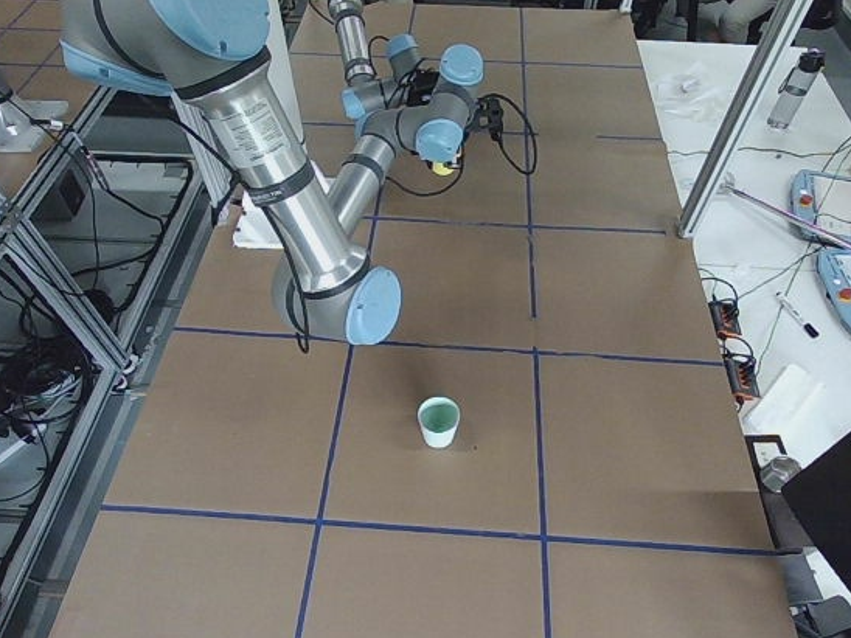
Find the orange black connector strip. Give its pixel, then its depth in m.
(743, 371), 1.285 m
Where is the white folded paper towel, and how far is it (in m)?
(794, 391), 1.281 m
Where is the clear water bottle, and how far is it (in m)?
(792, 89), 1.829 m
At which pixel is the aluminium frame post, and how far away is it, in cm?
(781, 22), 101.8 cm
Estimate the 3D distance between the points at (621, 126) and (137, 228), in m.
2.008
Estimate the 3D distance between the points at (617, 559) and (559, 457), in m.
0.206
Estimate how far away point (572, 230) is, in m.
1.456
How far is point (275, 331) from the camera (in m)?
1.262
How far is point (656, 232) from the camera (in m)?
1.448
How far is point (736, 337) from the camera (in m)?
1.372
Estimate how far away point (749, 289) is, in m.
1.476
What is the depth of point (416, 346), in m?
1.242
